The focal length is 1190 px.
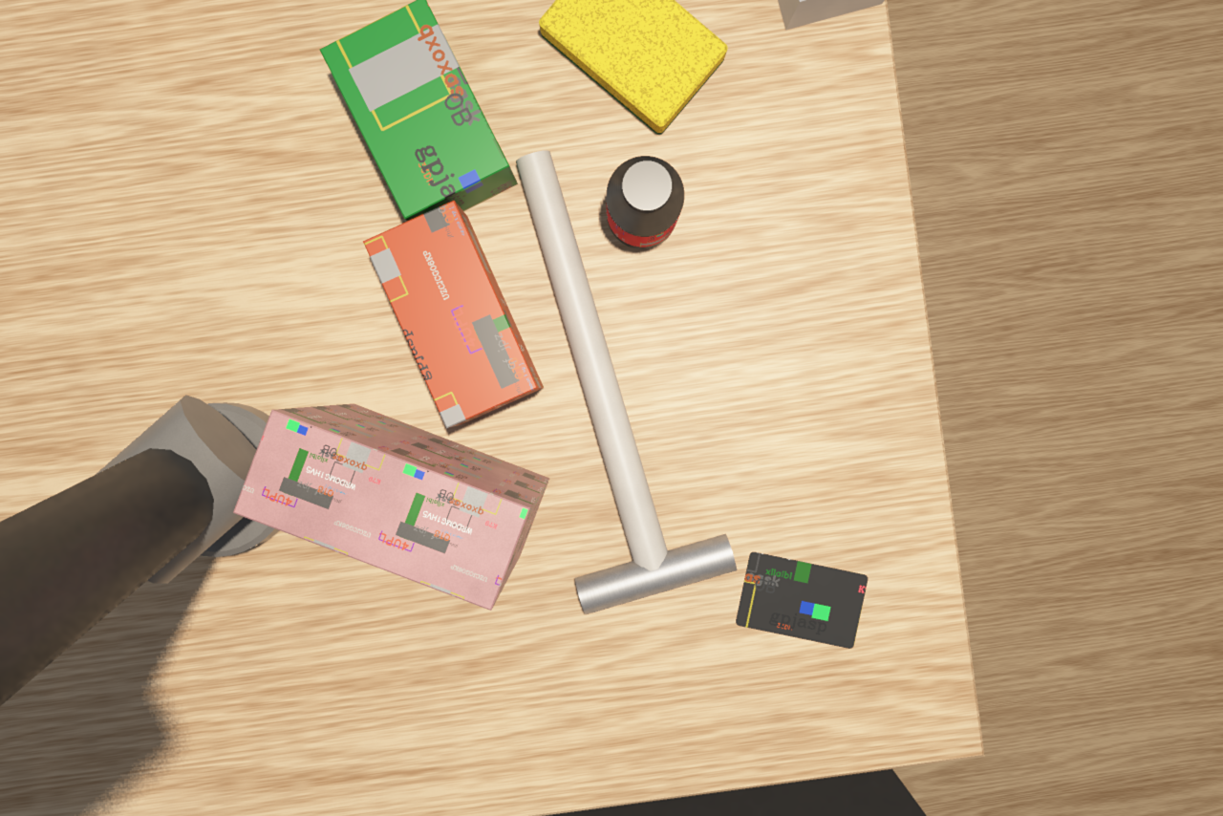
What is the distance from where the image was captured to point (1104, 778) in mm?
1671

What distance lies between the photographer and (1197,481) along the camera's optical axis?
1663 mm

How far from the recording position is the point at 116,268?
84.4 centimetres

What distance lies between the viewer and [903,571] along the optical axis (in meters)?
0.848

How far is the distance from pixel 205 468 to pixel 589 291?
0.279 metres

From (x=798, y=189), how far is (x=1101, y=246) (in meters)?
0.984

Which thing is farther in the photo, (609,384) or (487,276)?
(609,384)

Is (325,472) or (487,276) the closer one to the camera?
(325,472)

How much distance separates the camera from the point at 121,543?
21.70 inches

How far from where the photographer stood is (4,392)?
2.774ft

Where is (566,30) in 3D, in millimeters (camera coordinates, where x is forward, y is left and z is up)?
(810, 31, 257)

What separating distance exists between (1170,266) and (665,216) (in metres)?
1.175

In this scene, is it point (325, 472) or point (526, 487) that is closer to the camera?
point (325, 472)

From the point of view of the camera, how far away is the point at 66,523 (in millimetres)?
520

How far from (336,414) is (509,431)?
147 mm

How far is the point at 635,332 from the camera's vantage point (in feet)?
2.771

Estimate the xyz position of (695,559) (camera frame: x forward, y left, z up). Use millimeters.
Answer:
(822, -58, -104)
